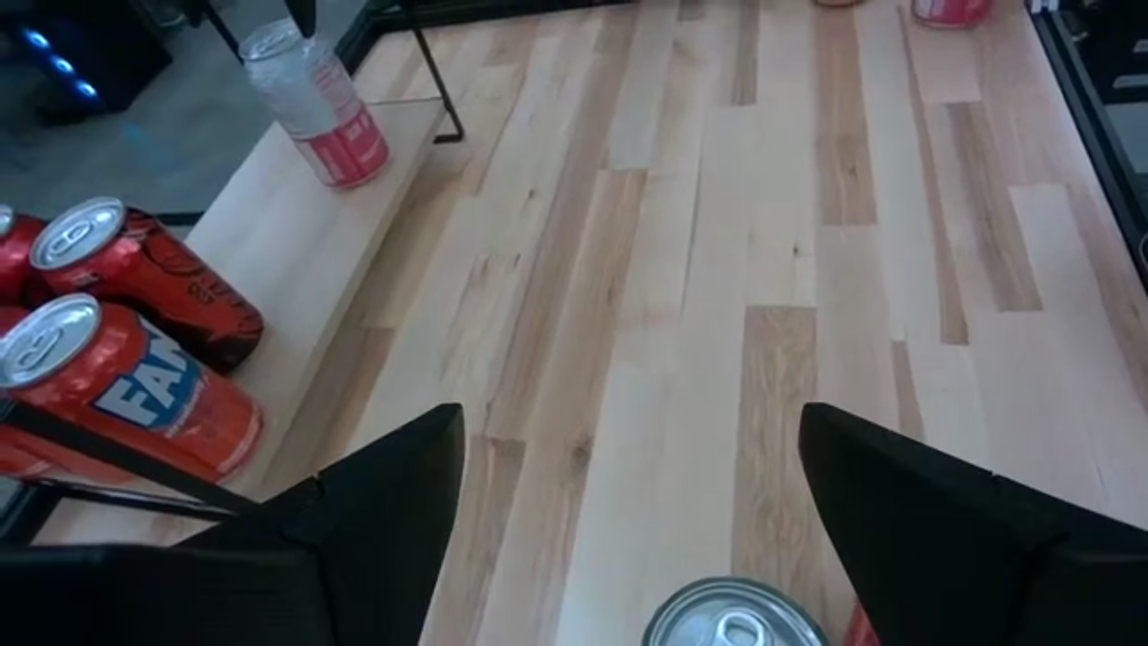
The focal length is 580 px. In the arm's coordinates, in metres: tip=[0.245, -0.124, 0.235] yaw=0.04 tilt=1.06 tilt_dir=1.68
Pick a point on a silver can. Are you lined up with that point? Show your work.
Silver can: at (727, 611)
Going straight down, the gripper lands at: (653, 607)
Error right in the image ≈ 0.024 m
Error up in the image ≈ -0.004 m
Image right, in the arm's axes = (cos(yaw), sin(yaw)) = (cos(0.04), sin(0.04)) = (0.999, 0.040)
Image up, in the arm's axes = (-sin(yaw), cos(yaw)) = (-0.040, 0.999)
Move = error right × image right + error up × image up = 0.024 × (0.999, 0.040) + (-0.004) × (-0.040, 0.999) = (0.024, -0.003) m
Target = tip + move = (0.245, -0.124) + (0.024, -0.003) = (0.269, -0.127) m
Length of the move = √(0.024² + (-0.003)²) = 0.024 m
Lined up (within 0.02 m)? 0.024 ≥ 0.02, so no
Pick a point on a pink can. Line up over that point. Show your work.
Pink can: at (296, 72)
Going straight down, the gripper lands at: (653, 607)
Error right in the image ≈ -0.226 m
Error up in the image ≈ 0.355 m
Image right, in the arm's axes = (cos(yaw), sin(yaw)) = (cos(0.04), sin(0.04)) = (0.999, 0.040)
Image up, in the arm's axes = (-sin(yaw), cos(yaw)) = (-0.040, 0.999)
Move = error right × image right + error up × image up = -0.226 × (0.999, 0.040) + 0.355 × (-0.040, 0.999) = (-0.240, 0.346) m
Target = tip + move = (0.245, -0.124) + (-0.240, 0.346) = (0.005, 0.222) m
Length of the move = √((-0.240)² + 0.346²) = 0.421 m
Lined up to begin with (within 0.02 m)? 0.421 ≥ 0.02, so no
